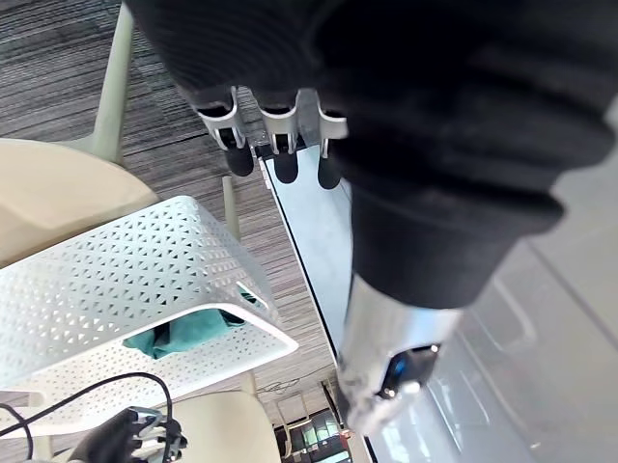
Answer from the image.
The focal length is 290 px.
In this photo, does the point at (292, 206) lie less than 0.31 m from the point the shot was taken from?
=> no
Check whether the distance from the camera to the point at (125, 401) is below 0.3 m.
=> no
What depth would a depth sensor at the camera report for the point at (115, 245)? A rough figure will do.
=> 0.32 m
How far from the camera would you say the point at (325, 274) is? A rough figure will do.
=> 0.55 m
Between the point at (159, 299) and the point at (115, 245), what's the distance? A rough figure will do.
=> 0.09 m
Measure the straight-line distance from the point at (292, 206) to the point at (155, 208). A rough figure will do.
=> 0.33 m
